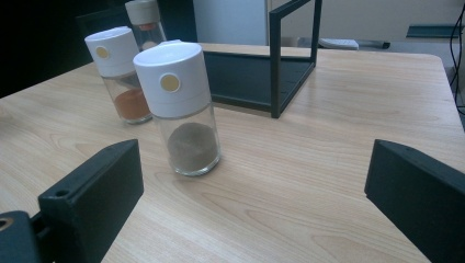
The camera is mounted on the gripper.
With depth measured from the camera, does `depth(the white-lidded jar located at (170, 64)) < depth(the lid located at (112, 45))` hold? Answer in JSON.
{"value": "yes"}
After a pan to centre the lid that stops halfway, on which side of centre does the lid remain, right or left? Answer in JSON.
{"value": "left"}
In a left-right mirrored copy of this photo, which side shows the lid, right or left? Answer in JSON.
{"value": "right"}
